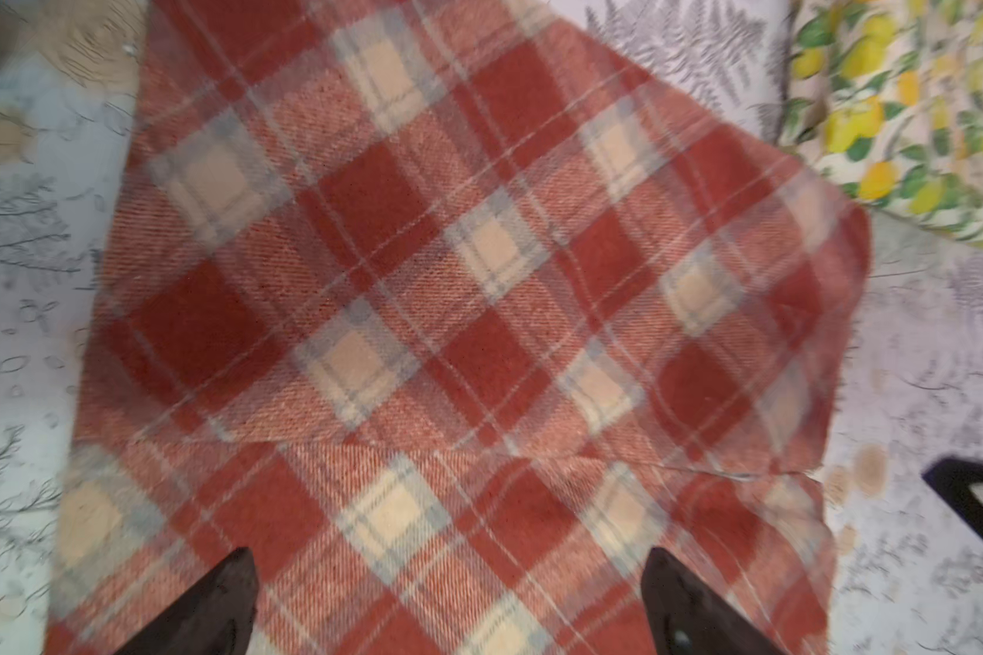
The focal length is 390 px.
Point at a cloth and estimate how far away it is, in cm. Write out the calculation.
Position in the image: (478, 299)
Opposite edges: (94, 307), (834, 384)
Size in pixels = √((834 − 94)² + (384 − 307)²) = 744 px
Actual size ≈ 41.0 cm
Distance from the camera = focal length × actual size ÷ size in pixels = 390 × 41.0 ÷ 744 = 21.5 cm
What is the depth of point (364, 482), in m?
0.182
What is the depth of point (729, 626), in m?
0.068
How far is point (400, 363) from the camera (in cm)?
18.4
